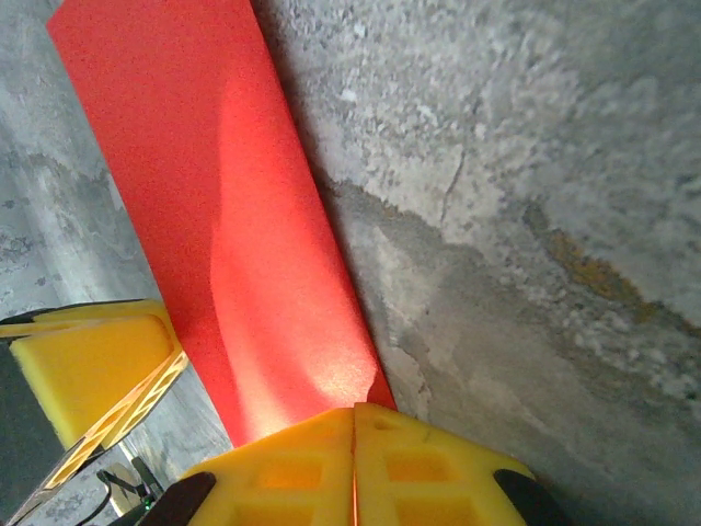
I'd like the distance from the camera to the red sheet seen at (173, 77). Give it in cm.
10
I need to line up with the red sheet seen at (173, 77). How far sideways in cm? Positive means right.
-4
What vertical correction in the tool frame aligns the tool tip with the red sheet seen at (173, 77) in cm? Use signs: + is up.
7
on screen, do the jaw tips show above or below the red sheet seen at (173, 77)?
below
